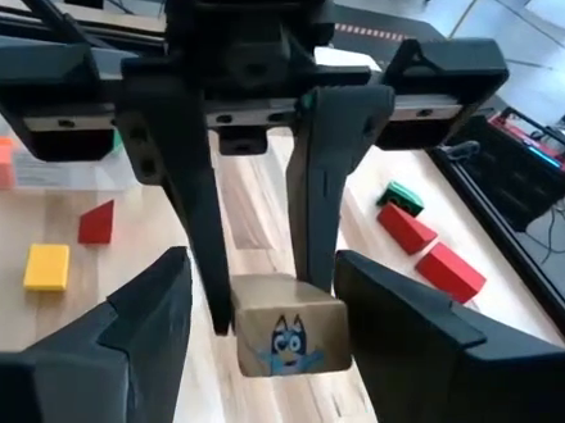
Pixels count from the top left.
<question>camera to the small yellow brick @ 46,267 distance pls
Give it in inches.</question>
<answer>approximately 12.8 in</answer>
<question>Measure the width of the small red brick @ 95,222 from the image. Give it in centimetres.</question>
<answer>approximately 3.0 cm</answer>
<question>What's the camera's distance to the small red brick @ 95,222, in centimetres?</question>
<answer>approximately 37.1 cm</answer>
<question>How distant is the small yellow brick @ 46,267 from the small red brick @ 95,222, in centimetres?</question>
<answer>approximately 6.1 cm</answer>
